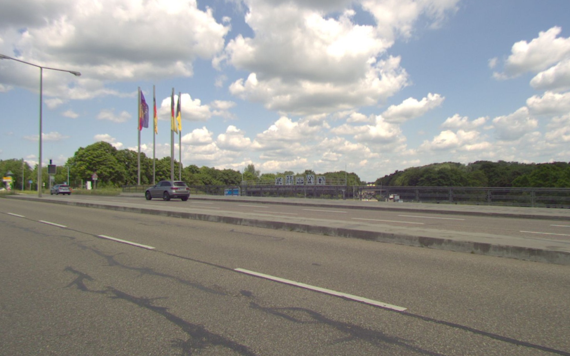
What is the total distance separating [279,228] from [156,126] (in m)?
69.4

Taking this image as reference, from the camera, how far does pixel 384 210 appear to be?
72.6ft

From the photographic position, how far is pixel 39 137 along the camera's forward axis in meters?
31.2

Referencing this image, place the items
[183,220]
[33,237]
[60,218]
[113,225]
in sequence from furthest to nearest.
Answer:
[60,218]
[183,220]
[113,225]
[33,237]

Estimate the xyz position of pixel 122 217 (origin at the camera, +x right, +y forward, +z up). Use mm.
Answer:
(-6447, 15893, -1519)

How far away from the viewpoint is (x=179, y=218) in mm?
14485

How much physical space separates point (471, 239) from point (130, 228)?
9.69 metres

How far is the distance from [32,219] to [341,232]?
1311 cm

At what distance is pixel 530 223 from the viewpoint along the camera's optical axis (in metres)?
14.4

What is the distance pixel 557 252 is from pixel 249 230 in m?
7.13

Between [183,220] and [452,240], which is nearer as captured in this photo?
[452,240]

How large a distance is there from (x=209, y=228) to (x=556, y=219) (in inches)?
569

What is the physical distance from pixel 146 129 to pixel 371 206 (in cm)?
6198

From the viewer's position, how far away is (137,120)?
75.9 metres

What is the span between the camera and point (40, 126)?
1236 inches

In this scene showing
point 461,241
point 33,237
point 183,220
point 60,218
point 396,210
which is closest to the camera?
point 461,241

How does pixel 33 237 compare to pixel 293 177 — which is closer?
pixel 33 237

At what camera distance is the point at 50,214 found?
18.5m

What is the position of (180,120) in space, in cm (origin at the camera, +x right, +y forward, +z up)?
(-2111, 7990, 1127)

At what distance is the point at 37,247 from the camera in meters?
9.16

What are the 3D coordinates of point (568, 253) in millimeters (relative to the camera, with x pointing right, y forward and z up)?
(4485, 6030, -1157)

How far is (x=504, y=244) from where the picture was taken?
670 cm
